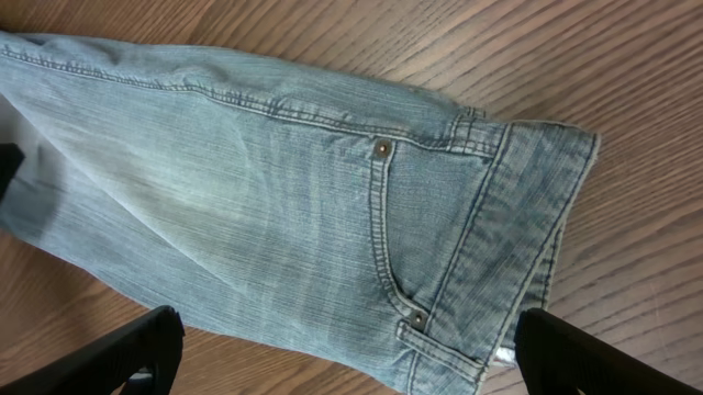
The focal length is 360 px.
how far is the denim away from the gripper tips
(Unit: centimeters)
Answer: 18.8
